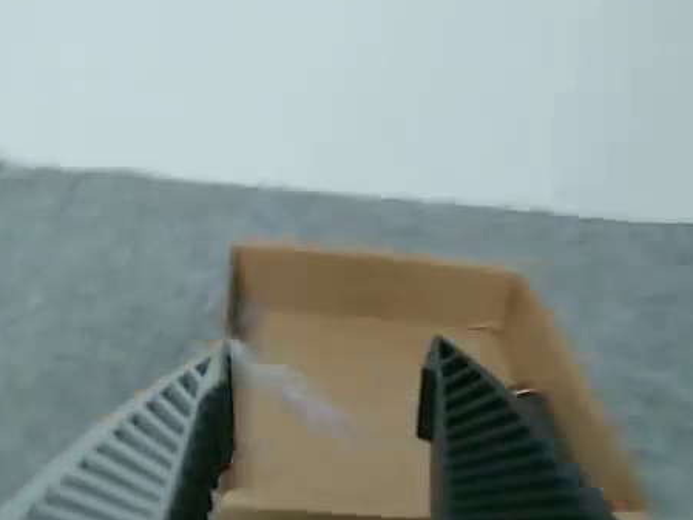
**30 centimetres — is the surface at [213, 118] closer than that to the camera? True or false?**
false

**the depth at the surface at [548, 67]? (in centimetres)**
The surface at [548, 67] sits about 44.9 centimetres away.

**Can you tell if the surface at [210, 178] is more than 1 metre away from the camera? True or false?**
false

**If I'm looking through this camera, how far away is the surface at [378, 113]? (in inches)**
About 17.9 inches from the camera.

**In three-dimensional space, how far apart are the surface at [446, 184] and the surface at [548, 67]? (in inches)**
Roughly 3.9 inches.

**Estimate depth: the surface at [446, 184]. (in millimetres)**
Its depth is about 491 millimetres.

